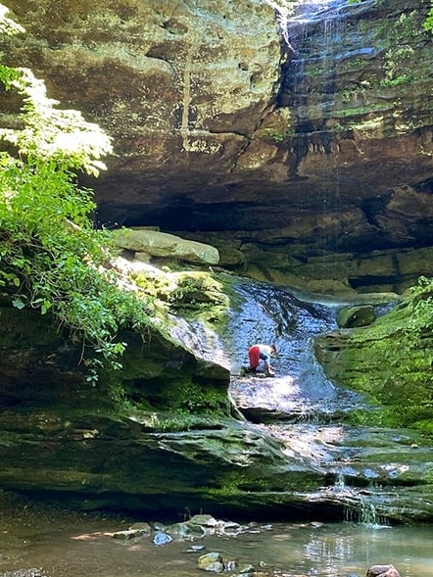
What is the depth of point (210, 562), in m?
4.484
